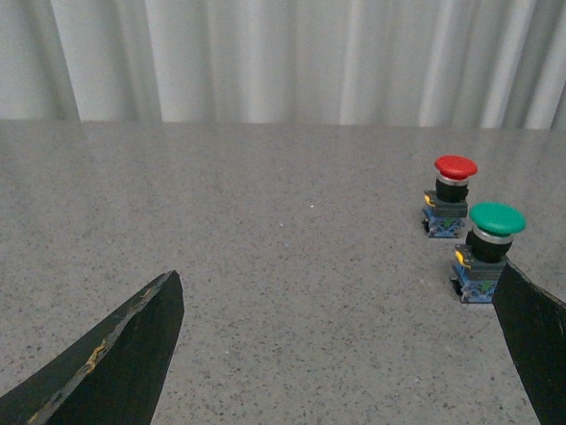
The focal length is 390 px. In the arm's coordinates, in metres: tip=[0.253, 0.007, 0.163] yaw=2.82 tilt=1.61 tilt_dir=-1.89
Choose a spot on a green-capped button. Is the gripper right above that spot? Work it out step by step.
Green-capped button: at (498, 218)
Where the gripper would land: below the image
Offset right in the image ≈ 0.135 m
Offset up in the image ≈ 0.155 m
Image right, in the arm's axes = (cos(yaw), sin(yaw)) = (cos(2.82), sin(2.82)) = (-0.949, 0.316)
Image up, in the arm's axes = (-sin(yaw), cos(yaw)) = (-0.316, -0.949)
Move = offset right × image right + offset up × image up = 0.135 × (-0.949, 0.316) + 0.155 × (-0.316, -0.949) = (-0.177, -0.104) m
New position = tip + move = (0.253, 0.007) + (-0.177, -0.104) = (0.076, -0.097) m
Length of the move = √((-0.177)² + (-0.104)²) = 0.205 m
Lined up (within 0.02 m)? 0.205 ≥ 0.02, so no
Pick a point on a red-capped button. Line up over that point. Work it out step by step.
Red-capped button: at (456, 167)
Where the gripper would land: below the image
Offset right in the image ≈ 0.137 m
Offset up in the image ≈ 0.243 m
Image right, in the arm's axes = (cos(yaw), sin(yaw)) = (cos(2.82), sin(2.82)) = (-0.949, 0.316)
Image up, in the arm's axes = (-sin(yaw), cos(yaw)) = (-0.316, -0.949)
Move = offset right × image right + offset up × image up = 0.137 × (-0.949, 0.316) + 0.243 × (-0.316, -0.949) = (-0.207, -0.187) m
New position = tip + move = (0.253, 0.007) + (-0.207, -0.187) = (0.046, -0.180) m
Length of the move = √((-0.207)² + (-0.187)²) = 0.279 m
Already lined up (within 0.02 m)? 0.279 ≥ 0.02, so no
